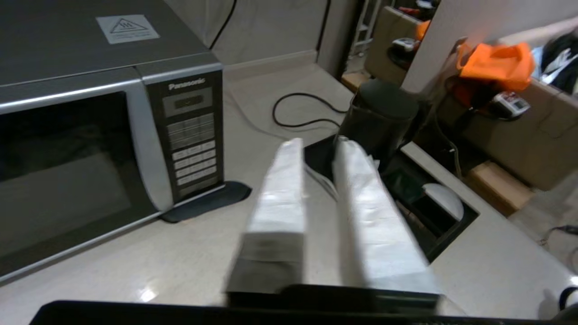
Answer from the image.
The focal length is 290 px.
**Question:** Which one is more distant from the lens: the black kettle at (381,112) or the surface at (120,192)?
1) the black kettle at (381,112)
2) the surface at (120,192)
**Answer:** 1) the black kettle at (381,112)

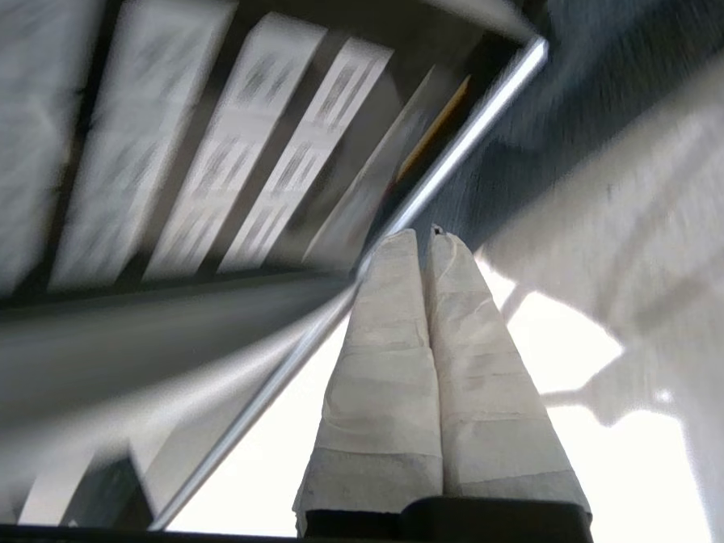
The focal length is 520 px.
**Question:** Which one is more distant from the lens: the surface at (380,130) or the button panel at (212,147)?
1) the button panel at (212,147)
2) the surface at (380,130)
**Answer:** 2) the surface at (380,130)

